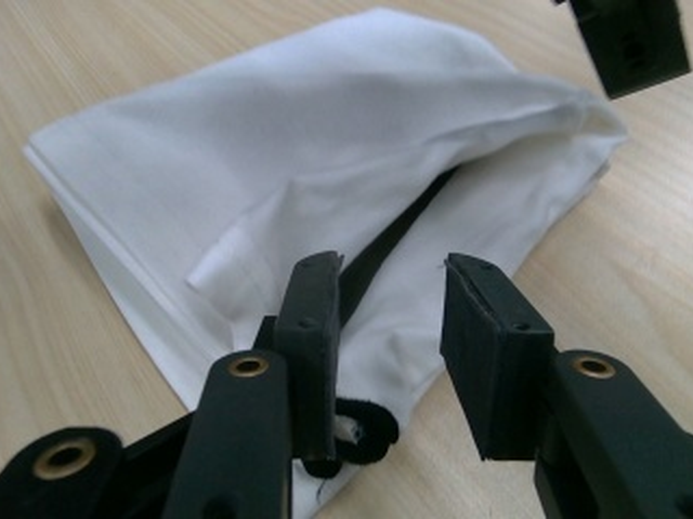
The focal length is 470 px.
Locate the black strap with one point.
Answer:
(393, 245)

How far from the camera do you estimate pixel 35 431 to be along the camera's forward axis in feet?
0.482

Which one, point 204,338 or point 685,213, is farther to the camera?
point 685,213

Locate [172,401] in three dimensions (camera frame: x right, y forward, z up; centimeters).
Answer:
(-5.5, 14.7, -4.4)

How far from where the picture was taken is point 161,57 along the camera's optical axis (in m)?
0.265

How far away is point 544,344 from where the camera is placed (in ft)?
0.226

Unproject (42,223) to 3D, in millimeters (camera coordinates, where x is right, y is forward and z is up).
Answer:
(-127, 196, 15)

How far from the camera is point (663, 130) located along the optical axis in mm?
216

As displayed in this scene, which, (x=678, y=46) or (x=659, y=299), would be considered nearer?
(x=678, y=46)

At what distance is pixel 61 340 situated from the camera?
165 mm

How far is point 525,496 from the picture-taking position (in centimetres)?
13.1

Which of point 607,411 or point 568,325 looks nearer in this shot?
point 607,411

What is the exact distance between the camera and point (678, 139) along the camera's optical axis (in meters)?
0.213

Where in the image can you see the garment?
[302,163]

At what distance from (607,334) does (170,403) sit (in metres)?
0.146

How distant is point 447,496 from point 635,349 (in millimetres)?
81

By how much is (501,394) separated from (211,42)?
270 mm

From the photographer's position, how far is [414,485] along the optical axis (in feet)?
0.437

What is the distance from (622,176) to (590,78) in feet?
0.230
